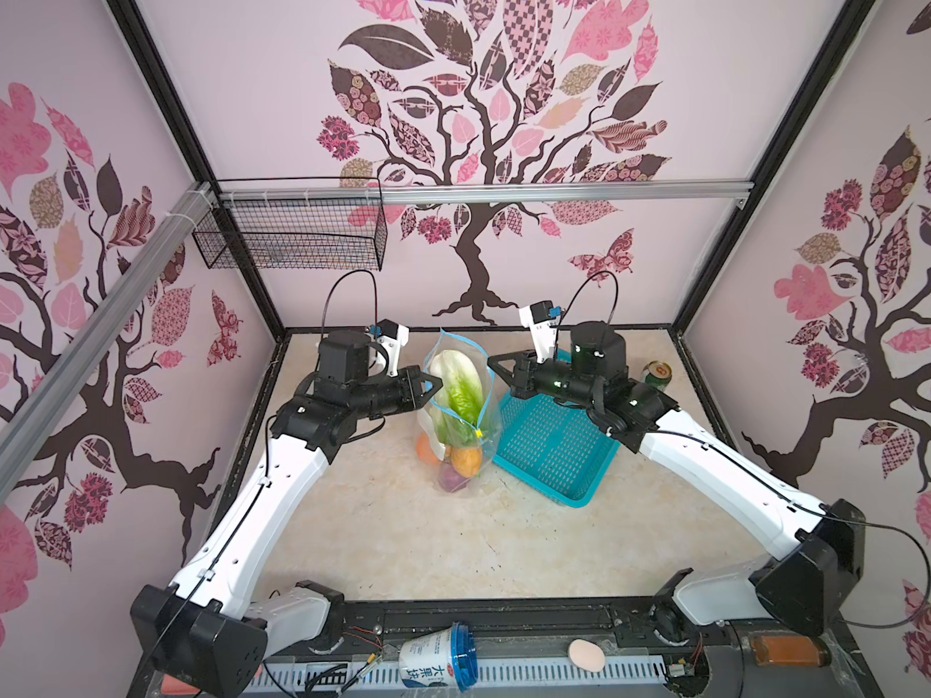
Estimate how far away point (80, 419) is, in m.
0.627
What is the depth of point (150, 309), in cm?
77.3
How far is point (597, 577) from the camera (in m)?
0.818
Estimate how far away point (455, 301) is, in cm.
121.6
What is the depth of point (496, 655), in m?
0.738
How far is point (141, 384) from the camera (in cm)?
75.2
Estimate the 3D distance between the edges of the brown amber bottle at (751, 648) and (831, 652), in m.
0.118
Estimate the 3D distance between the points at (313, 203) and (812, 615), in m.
1.044
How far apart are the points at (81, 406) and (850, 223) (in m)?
1.286
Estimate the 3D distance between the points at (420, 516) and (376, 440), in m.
0.219
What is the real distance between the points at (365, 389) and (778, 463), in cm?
92.4
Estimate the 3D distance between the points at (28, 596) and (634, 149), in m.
1.251
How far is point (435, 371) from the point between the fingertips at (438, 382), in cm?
4.6
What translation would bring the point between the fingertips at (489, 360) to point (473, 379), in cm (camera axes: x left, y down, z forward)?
2.6, 3.3, 4.5
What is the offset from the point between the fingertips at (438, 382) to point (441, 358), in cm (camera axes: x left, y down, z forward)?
-0.2, -4.3, 5.2
